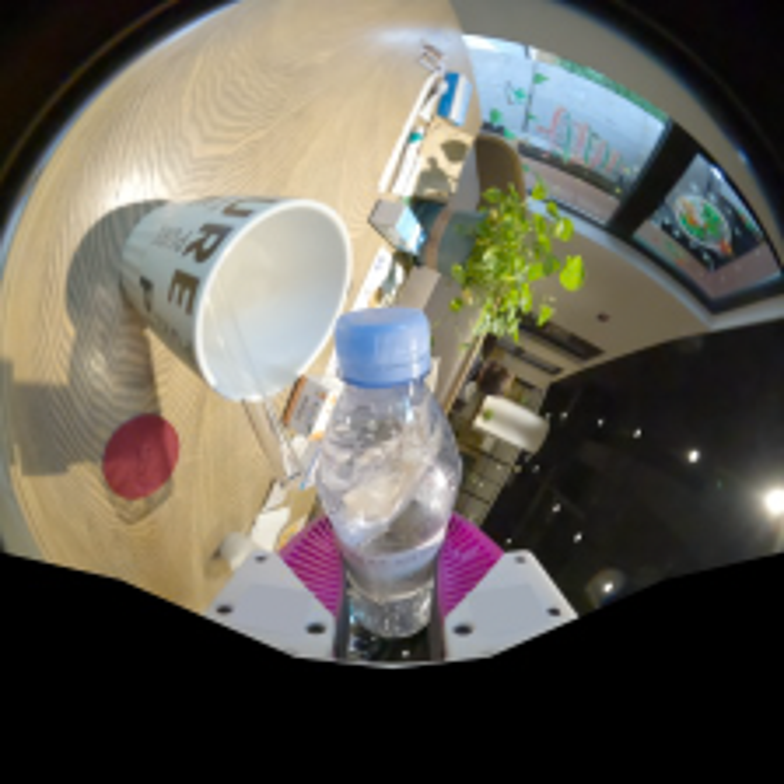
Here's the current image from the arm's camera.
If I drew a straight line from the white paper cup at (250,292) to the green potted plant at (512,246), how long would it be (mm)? about 412 mm
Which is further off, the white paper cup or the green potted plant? the green potted plant
